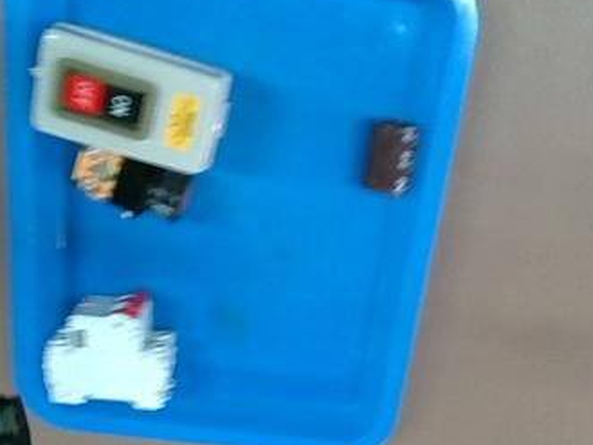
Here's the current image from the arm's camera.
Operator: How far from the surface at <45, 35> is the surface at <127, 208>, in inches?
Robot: 4.1 inches
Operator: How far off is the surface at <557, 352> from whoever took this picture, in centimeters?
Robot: 47.9 centimeters
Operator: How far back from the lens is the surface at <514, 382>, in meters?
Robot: 0.487 meters
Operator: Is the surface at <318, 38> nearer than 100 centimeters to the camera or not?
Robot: Yes
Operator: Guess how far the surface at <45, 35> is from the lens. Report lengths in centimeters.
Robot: 37.8 centimeters
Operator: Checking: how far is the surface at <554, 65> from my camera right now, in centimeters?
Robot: 42.2 centimeters
